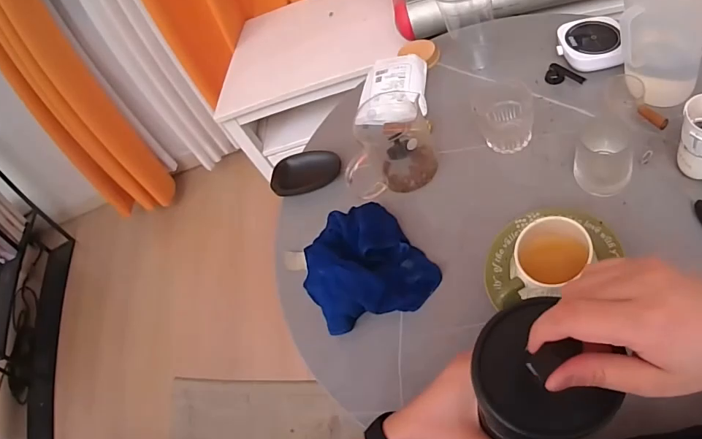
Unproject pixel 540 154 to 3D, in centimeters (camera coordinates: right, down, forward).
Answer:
(26.4, -9.0, 58.7)

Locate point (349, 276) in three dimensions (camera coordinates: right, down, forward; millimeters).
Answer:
(-3, 65, 526)

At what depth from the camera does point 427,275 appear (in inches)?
21.61

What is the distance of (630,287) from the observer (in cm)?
18.4

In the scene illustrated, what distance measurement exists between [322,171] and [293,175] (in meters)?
0.052

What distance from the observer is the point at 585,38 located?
61.3cm

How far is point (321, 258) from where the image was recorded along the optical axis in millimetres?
552

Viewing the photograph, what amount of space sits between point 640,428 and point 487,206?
34.5 cm

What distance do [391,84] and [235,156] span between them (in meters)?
1.239

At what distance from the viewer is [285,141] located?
1.218 metres

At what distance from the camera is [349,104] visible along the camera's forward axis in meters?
0.766

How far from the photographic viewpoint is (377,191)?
2.100 feet

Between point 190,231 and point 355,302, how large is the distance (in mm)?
1313

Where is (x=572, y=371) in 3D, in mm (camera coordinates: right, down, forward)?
(102, 78, 194)

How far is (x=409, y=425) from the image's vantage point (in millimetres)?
338

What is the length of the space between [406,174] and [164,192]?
1507mm

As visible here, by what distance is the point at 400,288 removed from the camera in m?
0.537
